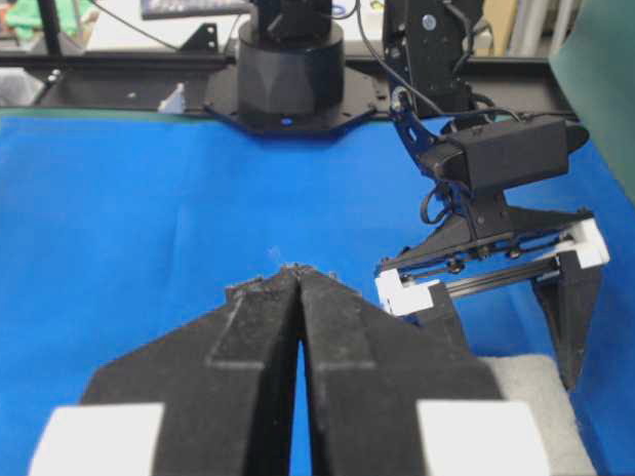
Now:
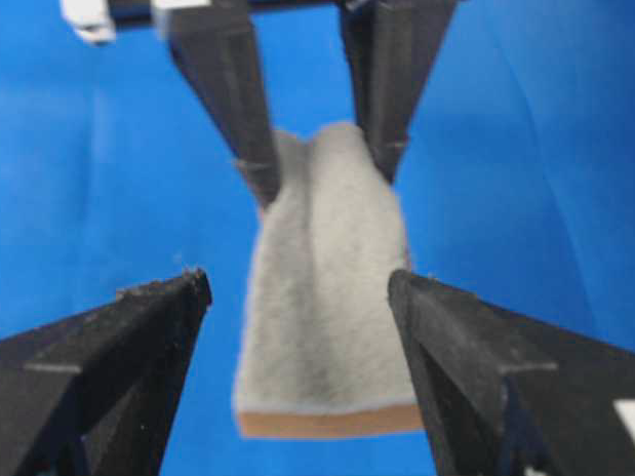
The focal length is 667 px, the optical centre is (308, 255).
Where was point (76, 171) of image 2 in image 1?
[161, 253]
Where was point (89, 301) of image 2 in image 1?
[165, 332]
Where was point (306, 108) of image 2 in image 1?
[333, 229]
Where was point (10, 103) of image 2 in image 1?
[116, 208]
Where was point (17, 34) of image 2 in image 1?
[124, 167]
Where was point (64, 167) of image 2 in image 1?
[152, 250]
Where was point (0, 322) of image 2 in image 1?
[97, 340]
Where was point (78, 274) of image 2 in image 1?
[158, 315]
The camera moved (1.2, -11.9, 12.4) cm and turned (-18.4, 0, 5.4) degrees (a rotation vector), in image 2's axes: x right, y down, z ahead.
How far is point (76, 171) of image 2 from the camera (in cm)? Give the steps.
In image 1: (161, 253)
Lens distortion: small
Without the rotation = (161, 253) rotated by (18.4, 0, -5.4) degrees = (143, 46)
Parallax in y = 46 - 171 = -125 px
Pixels from centre = 46 - 255 = -209 px
Depth = (focal length * move down - pixels from centre * move ahead) / parallax = (667 * (-11.9) - (-209) * 12.4) / (-125) = (-7937.3 - (-2591.6)) / (-125) = -5345.7 / (-125) = 42.8 cm
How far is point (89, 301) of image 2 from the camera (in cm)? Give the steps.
In image 1: (165, 332)
Lens distortion: small
Without the rotation = (165, 332) rotated by (18.4, 0, -5.4) degrees = (161, 129)
Parallax in y = 129 - 301 = -172 px
Pixels from centre = 129 - 255 = -126 px
Depth = (focal length * move down - pixels from centre * move ahead) / parallax = (667 * (-11.9) - (-126) * 12.4) / (-172) = (-7937.3 - (-1562.4)) / (-172) = -6374.9 / (-172) = 37.1 cm
